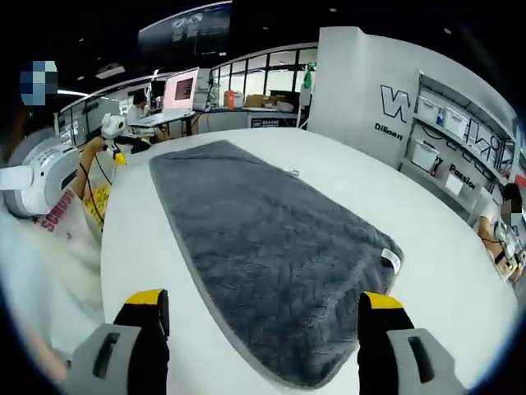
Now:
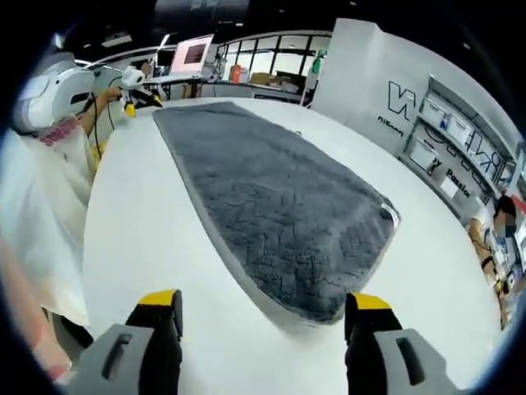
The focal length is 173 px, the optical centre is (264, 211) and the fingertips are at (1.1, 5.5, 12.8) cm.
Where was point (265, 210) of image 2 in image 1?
[264, 289]
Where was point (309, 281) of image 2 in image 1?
[303, 354]
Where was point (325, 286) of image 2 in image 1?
[318, 357]
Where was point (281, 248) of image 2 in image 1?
[279, 328]
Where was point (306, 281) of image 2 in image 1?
[301, 354]
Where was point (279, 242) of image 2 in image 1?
[277, 321]
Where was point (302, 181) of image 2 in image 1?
[300, 245]
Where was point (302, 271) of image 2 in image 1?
[297, 346]
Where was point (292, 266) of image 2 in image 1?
[288, 343]
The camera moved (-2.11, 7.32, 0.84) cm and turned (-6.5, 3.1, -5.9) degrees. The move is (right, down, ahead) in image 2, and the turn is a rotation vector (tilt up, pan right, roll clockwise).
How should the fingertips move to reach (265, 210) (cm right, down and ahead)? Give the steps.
Match in image 1: (264, 289)
Lens distortion: too large to triangulate
Depth by eye ≈ 19.4 cm
Right of the camera = (x - centre x) · depth / focal length = (265 - 264) · 19.4 / 173 = 0.1 cm
Down from the camera = (y - centre y) · depth / focal length = (210 - 211) · 19.4 / 173 = -0.1 cm
From the fingertips = (right, down, depth) - fingertips = (0.1, -0.1, 19.4) - (1.1, 5.5, 12.8) = (-1.0, -5.6, 6.6) cm
Between the fingers? no
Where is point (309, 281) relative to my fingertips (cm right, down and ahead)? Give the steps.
Match in image 1: (303, 354)
Lens distortion: too large to triangulate
Depth by eye ≈ 13.7 cm
Right of the camera ≈ 3.9 cm
Down from the camera ≈ 6.0 cm
From the fingertips = (right, down, depth) - fingertips = (3.9, 6.0, 13.7) - (1.1, 5.5, 12.8) = (2.8, 0.5, 0.9) cm
Between the fingers? maybe
